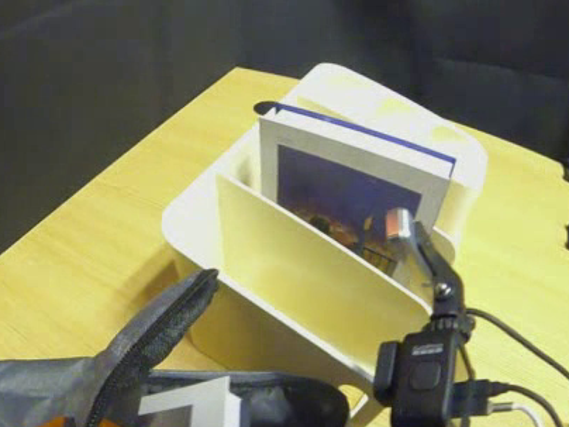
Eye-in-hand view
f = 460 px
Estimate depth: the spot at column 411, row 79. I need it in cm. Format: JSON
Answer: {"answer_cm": 135.5}
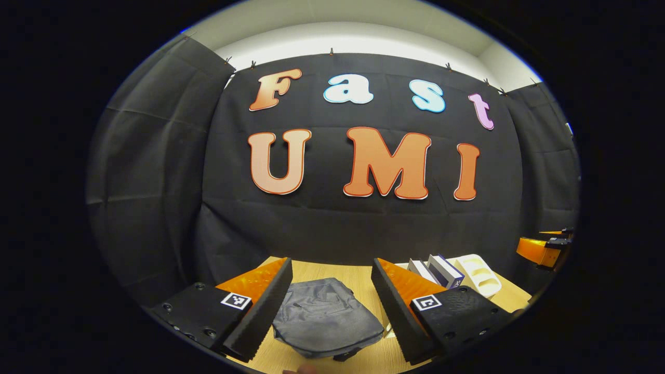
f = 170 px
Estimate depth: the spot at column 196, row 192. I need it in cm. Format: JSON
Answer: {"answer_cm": 50.6}
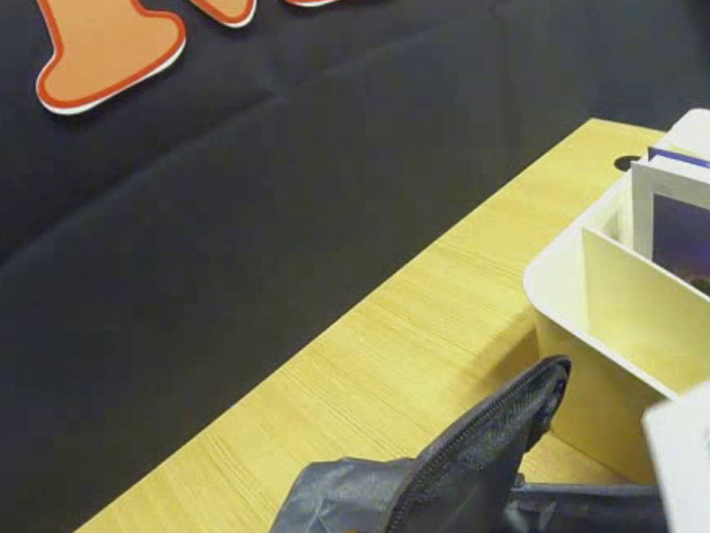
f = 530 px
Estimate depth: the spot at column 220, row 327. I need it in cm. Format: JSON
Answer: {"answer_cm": 51.7}
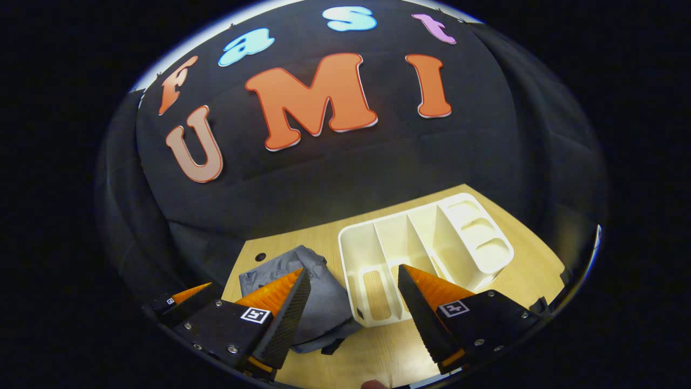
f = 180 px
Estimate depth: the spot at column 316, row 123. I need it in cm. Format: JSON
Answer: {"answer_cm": 45.1}
